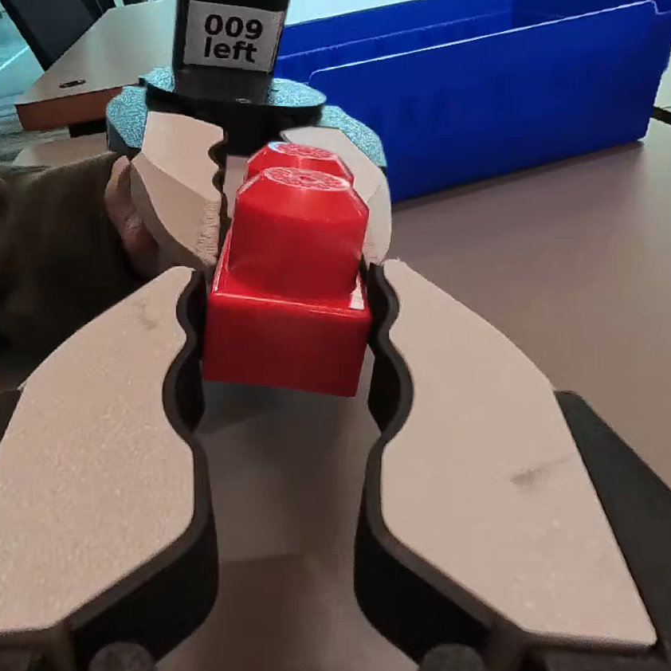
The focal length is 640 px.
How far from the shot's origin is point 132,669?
0.193ft

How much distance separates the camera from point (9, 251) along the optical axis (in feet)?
0.990

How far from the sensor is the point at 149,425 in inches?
3.36

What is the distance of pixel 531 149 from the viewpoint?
47.6cm

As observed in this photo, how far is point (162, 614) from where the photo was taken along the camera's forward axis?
0.071 meters

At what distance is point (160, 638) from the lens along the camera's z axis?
0.073 meters

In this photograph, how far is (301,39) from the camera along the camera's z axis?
1.856 ft

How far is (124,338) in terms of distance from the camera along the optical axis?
0.101 m
